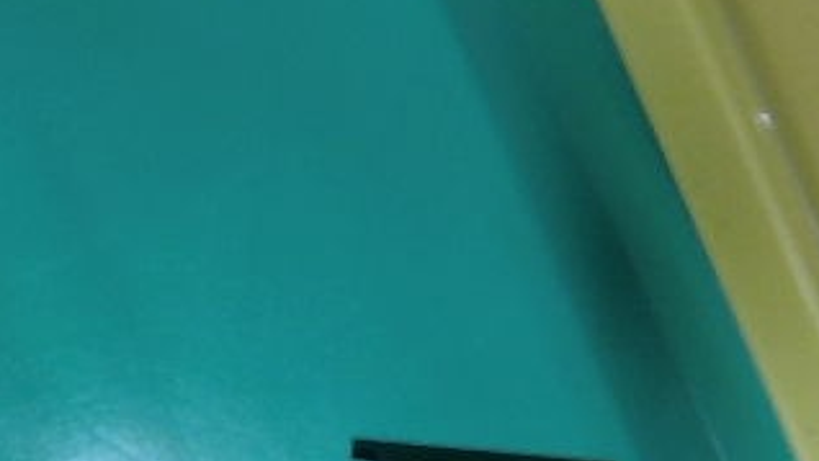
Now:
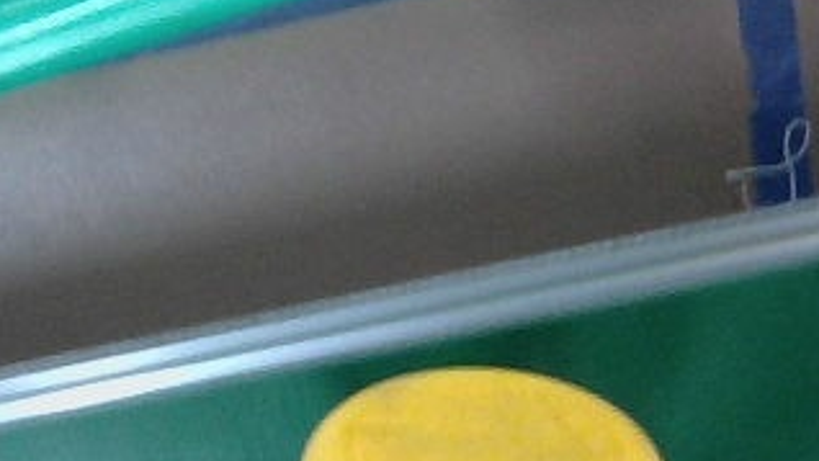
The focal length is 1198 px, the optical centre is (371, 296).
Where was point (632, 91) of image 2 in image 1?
out of view
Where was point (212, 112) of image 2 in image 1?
out of view
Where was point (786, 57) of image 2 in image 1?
out of view
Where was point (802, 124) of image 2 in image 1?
out of view
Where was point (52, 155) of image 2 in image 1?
out of view
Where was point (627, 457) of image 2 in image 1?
out of view
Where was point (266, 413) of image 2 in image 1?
out of view
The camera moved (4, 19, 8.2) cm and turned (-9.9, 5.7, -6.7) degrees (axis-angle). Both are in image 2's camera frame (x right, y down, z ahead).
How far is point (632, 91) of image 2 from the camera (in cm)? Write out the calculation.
In image 1: out of view, so can't triangulate
Depth ≈ 22.0 cm
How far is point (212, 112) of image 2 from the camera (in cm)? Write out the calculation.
In image 1: out of view, so can't triangulate
Depth ≈ 22.5 cm
